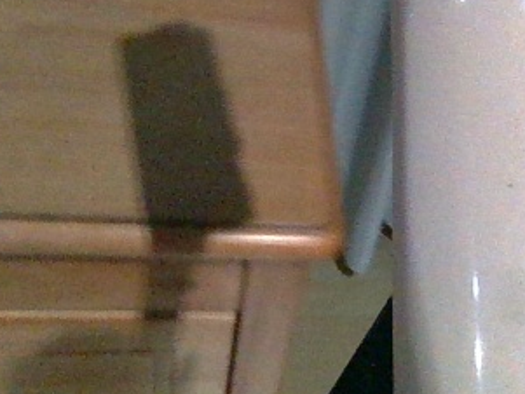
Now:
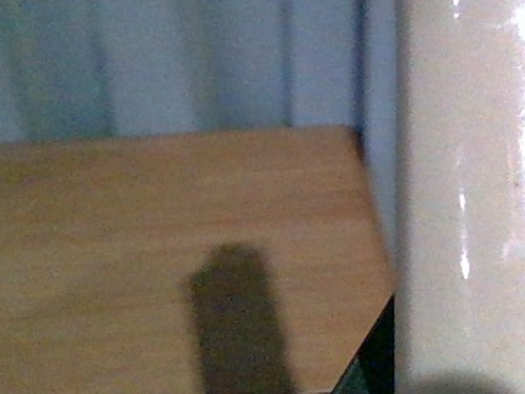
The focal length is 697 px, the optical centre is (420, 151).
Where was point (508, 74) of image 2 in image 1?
moved
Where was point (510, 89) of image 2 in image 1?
moved
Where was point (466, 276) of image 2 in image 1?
moved
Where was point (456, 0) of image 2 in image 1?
moved
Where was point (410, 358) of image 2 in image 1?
moved
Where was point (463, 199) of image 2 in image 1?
moved
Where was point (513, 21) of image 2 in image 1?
moved
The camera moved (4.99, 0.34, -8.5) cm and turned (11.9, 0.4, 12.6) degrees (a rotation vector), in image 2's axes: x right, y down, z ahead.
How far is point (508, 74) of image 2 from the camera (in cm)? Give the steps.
In image 1: it moved, so can't triangulate
Depth ≈ 7.3 cm
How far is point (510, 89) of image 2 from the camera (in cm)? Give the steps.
In image 1: it moved, so can't triangulate
Depth ≈ 7.2 cm
